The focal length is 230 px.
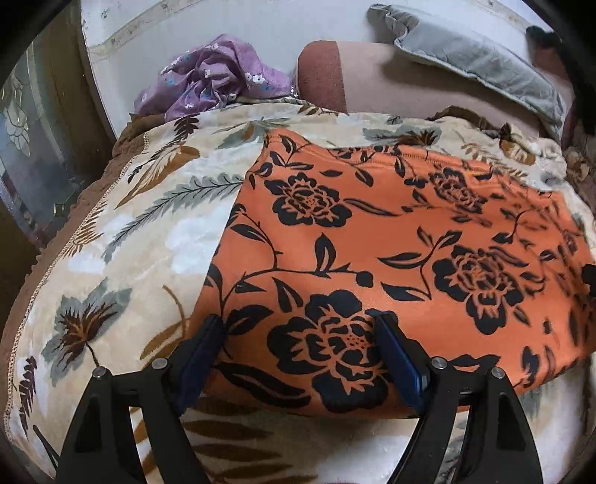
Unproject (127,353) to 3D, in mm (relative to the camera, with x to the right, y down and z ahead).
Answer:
(-132, 76, 129)

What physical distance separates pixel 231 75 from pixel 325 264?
1.584 ft

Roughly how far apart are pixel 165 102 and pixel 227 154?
0.306 m

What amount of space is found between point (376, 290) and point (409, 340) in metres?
0.044

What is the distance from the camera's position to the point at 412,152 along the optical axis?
0.754 feet

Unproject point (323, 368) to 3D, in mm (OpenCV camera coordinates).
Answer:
(12, 52, 96)

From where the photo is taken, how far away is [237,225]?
161 millimetres

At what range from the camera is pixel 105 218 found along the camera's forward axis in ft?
0.896

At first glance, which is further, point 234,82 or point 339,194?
point 234,82

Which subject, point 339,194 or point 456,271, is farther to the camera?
point 339,194

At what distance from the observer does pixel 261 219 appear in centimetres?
17.3

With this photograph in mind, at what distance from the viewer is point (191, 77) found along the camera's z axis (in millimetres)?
367

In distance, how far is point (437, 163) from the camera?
221mm

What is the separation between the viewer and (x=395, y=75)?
34.9 cm

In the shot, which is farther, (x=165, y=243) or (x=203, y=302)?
(x=165, y=243)

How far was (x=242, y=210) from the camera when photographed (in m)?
0.175

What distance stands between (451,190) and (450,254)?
0.112 meters

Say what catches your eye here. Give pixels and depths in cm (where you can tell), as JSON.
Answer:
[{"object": "grey pillow", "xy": [476, 59]}, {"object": "cream leaf-print blanket", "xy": [111, 260], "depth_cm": 20.3}, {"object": "brown bolster", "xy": [372, 85], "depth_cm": 37.4}, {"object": "glass panel", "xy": [22, 149]}, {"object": "crumpled purple floral garment", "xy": [212, 82], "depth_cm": 36.1}]
